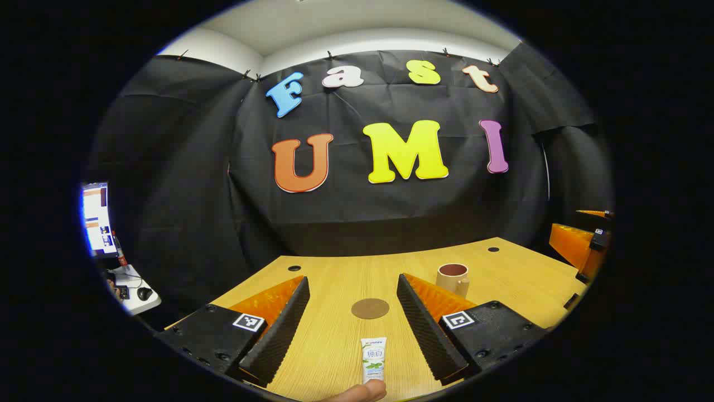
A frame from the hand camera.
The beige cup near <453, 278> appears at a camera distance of twenty-nine centimetres.
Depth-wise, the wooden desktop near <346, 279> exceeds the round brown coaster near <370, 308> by sixteen centimetres.
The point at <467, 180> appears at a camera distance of sixty-three centimetres.
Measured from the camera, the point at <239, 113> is seventy centimetres away.
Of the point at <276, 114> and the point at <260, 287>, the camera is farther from the point at <276, 114>.
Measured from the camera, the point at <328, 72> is seventy centimetres away.
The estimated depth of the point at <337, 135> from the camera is seventy centimetres.
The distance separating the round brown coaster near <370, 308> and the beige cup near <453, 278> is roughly twenty centimetres.
